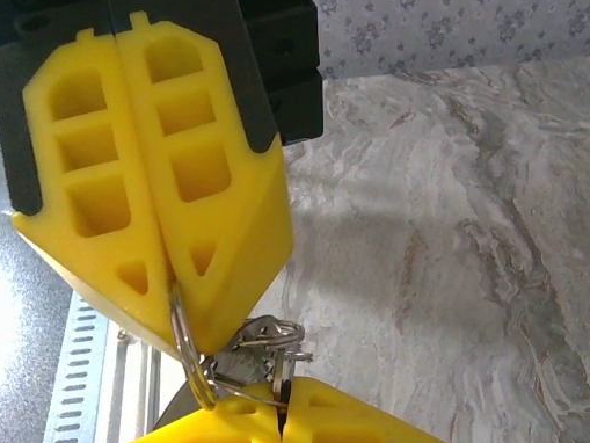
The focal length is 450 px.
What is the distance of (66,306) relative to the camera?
1.355ft

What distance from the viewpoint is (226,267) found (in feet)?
0.255

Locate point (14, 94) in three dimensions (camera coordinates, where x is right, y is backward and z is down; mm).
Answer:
(-54, -85, -25)

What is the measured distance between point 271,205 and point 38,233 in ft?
0.136

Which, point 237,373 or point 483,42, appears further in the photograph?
point 483,42

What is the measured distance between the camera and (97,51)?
88 millimetres

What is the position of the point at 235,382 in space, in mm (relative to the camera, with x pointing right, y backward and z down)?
(-12, -88, 32)

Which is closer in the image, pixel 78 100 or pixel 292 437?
pixel 292 437

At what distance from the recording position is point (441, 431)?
1.113 feet

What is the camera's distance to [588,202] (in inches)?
19.79

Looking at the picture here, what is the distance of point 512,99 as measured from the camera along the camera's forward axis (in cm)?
63.8

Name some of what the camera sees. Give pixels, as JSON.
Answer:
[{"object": "keyring", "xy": [181, 324]}, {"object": "small metal ring", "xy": [271, 333]}]

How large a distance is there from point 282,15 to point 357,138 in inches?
18.29

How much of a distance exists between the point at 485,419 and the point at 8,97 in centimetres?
37.2

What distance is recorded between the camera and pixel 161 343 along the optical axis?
0.080 m

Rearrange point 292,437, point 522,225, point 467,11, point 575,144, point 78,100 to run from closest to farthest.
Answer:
1. point 292,437
2. point 78,100
3. point 522,225
4. point 575,144
5. point 467,11

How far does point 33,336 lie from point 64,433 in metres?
0.100

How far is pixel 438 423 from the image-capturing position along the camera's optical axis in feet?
1.126
